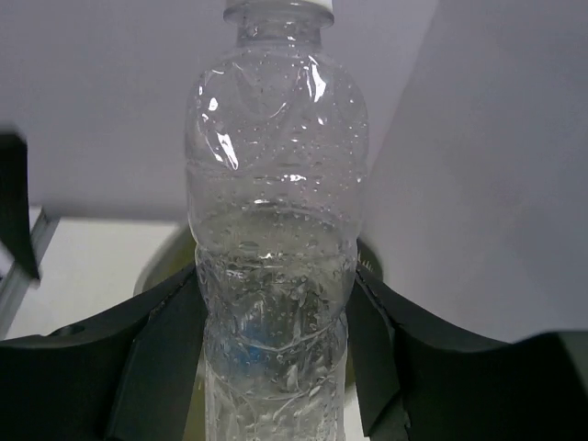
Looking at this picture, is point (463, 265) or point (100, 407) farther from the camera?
point (463, 265)

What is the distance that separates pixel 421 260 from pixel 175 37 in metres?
0.590

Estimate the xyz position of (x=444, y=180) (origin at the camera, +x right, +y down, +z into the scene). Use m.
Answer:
(0.263, -0.080, 0.629)

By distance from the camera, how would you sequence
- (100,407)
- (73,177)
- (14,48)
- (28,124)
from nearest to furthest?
(100,407) < (14,48) < (28,124) < (73,177)

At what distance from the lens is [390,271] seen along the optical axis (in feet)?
2.591

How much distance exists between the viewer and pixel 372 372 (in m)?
0.094

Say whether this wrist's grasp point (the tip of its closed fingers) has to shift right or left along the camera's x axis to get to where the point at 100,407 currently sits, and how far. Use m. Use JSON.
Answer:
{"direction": "left", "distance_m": 0.028}

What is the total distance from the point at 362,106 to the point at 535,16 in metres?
0.331

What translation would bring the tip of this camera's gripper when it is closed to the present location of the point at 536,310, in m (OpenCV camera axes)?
(0.310, 0.089, 0.297)

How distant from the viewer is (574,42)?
415 millimetres

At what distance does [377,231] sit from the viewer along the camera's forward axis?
0.856 meters

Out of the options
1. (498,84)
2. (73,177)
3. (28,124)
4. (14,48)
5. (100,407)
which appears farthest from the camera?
(73,177)

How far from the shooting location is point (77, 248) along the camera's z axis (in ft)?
2.422

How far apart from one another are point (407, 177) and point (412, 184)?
2.5 cm

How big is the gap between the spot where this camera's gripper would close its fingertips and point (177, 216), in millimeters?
758

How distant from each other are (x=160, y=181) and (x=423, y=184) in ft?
1.798

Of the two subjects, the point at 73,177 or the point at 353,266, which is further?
the point at 73,177

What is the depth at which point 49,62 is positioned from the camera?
0.592m

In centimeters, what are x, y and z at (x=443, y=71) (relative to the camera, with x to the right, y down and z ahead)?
(26.6, -27.7, 63.8)

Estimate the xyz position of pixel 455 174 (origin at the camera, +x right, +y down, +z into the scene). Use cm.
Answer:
(27.0, -8.7, 60.2)

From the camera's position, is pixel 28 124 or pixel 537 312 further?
pixel 28 124

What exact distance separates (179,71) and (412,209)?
0.510 meters

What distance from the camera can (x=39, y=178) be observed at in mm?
730

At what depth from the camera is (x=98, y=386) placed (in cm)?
6.1

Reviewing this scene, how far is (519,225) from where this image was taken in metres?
0.477

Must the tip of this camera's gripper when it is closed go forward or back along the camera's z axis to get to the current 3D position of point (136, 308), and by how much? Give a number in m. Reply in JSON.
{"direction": "back", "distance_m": 0.058}

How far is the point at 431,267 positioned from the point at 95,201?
2.345 ft
